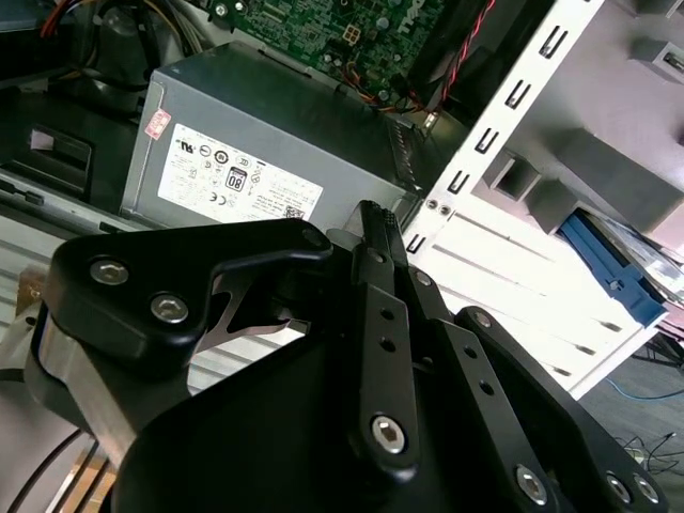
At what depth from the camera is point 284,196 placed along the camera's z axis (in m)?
0.219

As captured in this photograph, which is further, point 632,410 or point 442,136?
point 632,410

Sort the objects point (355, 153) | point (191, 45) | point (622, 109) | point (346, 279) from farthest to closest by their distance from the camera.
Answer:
point (622, 109) → point (191, 45) → point (355, 153) → point (346, 279)

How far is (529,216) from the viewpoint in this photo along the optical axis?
38.9 centimetres

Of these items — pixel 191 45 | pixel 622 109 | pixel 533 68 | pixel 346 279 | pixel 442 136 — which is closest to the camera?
pixel 346 279

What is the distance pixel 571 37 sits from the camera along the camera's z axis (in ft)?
0.532

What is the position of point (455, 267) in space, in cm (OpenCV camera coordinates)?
(11.6, 1.4, 42.7)

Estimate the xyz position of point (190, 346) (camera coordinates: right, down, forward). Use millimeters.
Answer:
(-26, 16, 72)

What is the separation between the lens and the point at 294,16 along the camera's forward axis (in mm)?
297

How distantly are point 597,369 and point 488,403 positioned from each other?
1.679 feet

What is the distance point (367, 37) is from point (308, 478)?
1.004 feet

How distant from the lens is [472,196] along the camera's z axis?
384mm

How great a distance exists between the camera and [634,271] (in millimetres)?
270

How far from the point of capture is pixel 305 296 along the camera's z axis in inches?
4.35

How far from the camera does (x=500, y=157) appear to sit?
1.095 feet

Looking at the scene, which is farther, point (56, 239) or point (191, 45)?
point (56, 239)

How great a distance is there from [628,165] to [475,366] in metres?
0.262

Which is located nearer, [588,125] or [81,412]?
[81,412]

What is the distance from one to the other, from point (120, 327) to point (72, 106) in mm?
339

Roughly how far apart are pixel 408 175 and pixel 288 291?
0.146 metres

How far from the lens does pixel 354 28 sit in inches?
11.40

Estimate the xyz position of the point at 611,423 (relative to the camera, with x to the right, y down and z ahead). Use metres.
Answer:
(1.150, 0.720, 1.775)

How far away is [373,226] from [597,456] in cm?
8.9
